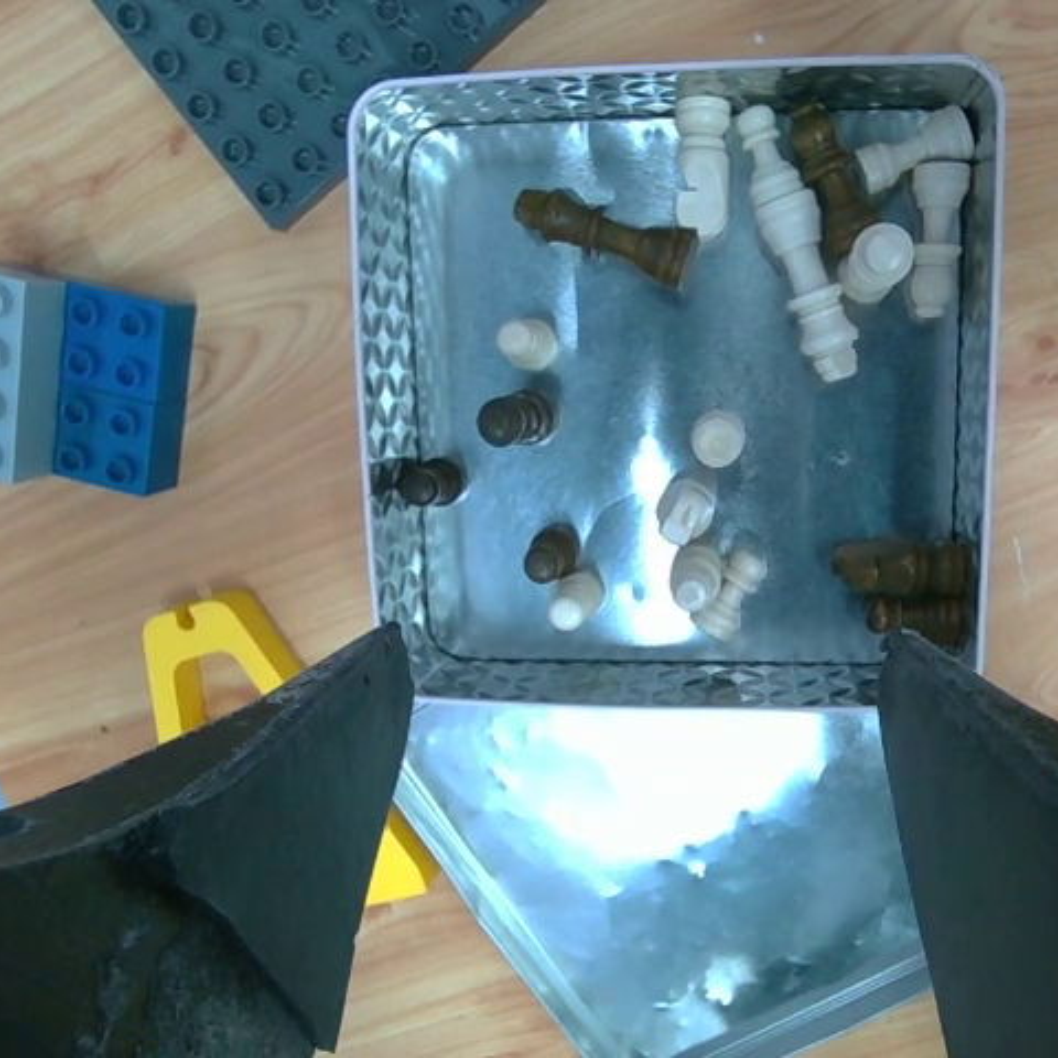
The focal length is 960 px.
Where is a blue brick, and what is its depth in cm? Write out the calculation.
Position in the image: (117, 435)
Edges: (109, 487), (125, 401)
Size in the image = sqrt((125 - 109)^2 + (487 - 401)^2) = 87 px
Actual size ≈ 3.0 cm
Distance from the camera = focal length * actual size / size in the image = 960 * 3.0 / 87 = 33.1 cm
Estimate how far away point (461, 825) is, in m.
0.35
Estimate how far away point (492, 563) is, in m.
0.32
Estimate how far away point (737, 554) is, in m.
0.30
